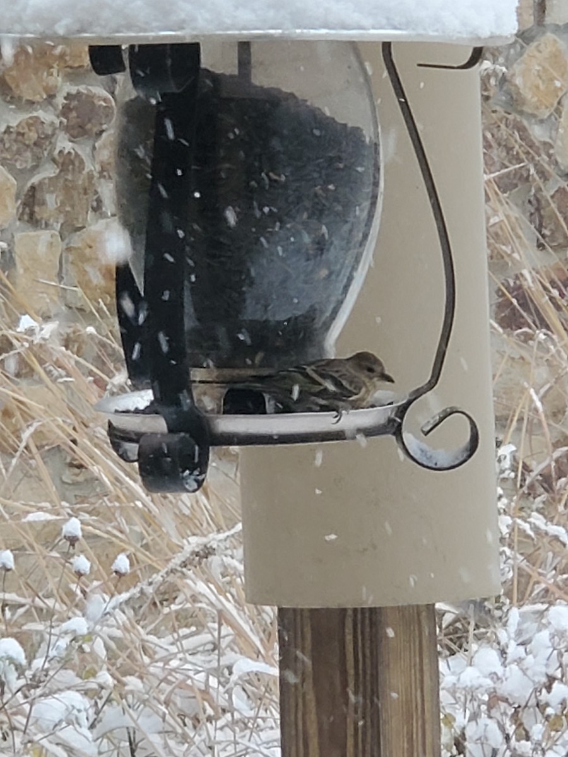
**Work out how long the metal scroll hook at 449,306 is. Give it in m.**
approx. 0.289 metres

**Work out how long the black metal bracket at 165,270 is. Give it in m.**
approx. 0.272 metres

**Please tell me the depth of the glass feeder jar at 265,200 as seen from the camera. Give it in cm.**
approx. 126.4 centimetres

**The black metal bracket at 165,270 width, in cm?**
approx. 3.9 centimetres

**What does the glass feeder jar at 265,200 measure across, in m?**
approx. 0.171 metres

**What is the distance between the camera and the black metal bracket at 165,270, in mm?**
approx. 1202 millimetres

